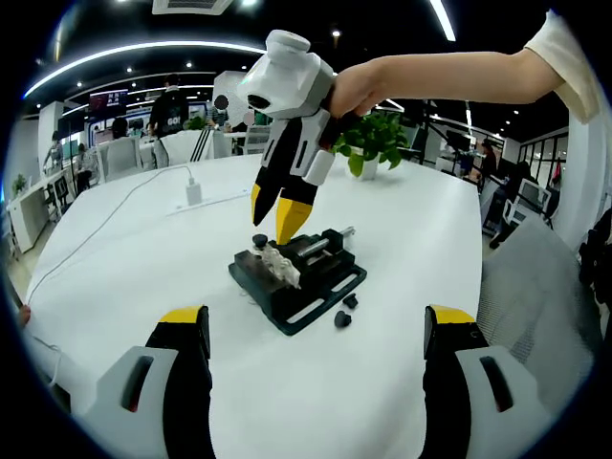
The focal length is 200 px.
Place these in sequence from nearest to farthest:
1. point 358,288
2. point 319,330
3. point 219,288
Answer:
point 319,330 < point 219,288 < point 358,288

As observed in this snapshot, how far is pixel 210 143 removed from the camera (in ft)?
3.291

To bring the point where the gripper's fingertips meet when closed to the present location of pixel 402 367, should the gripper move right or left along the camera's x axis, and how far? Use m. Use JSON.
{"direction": "right", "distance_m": 0.085}

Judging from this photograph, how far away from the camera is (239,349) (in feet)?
0.526

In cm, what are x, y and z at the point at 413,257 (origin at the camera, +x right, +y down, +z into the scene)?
(18.1, 6.3, 33.3)

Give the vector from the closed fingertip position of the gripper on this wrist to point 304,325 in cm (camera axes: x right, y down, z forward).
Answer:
(-1.3, 5.0, 7.9)

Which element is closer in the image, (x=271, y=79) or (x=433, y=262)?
(x=271, y=79)

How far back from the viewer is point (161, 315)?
16.9 cm

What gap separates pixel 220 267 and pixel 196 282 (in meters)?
0.045

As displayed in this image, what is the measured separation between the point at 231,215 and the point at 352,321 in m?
0.324

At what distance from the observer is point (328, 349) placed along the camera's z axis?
0.173 m

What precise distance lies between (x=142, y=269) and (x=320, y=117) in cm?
32.2

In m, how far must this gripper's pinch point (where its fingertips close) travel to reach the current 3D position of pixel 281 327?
0.094

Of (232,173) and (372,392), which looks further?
(232,173)

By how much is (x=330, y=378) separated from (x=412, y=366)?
0.285 feet

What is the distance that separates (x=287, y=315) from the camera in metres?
0.205

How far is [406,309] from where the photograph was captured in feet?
0.739

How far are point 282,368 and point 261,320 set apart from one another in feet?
0.202

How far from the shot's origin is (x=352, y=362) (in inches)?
6.30

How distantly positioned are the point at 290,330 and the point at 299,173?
15.4 cm

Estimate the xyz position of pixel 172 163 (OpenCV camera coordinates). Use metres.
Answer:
(-0.740, -0.313, 0.841)

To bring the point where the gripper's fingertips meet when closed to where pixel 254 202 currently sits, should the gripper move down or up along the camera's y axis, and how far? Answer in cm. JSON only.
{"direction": "up", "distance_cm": 8.1}

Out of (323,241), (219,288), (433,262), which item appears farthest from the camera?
(433,262)

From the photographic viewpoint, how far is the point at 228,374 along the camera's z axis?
13.3 centimetres

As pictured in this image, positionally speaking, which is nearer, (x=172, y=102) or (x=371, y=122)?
(x=371, y=122)

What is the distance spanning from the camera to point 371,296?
245 millimetres

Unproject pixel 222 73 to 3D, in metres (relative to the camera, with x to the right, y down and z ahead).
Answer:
(-2.488, -4.073, 3.980)
